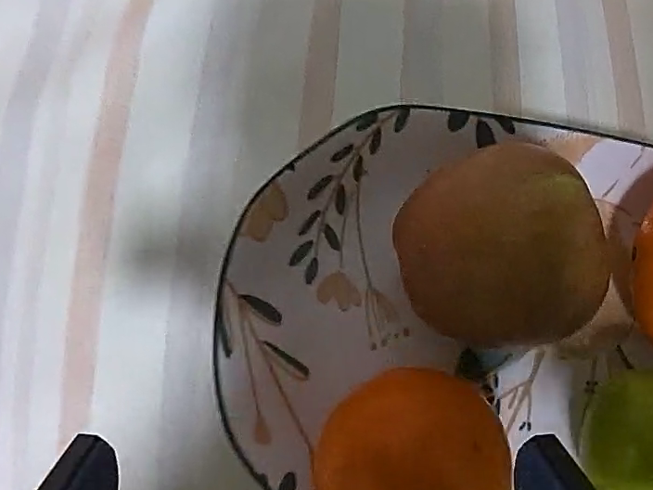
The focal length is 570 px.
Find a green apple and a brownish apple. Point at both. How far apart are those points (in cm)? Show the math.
Green apple: pixel (647, 447), depth ≈ 15.5 cm
Brownish apple: pixel (499, 243), depth ≈ 15.2 cm
Offset across the image ≈ 8.5 cm
Depth offset = 15.5 − 15.2 = 0.3 cm
Total distance = √(offset across the image² + depth offset²) = √(8.5² + 0.3²) = 8.5 cm
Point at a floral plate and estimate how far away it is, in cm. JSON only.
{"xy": [272, 248], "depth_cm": 19.3}
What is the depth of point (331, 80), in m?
0.223
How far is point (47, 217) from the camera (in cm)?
21.2
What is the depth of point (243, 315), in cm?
18.7
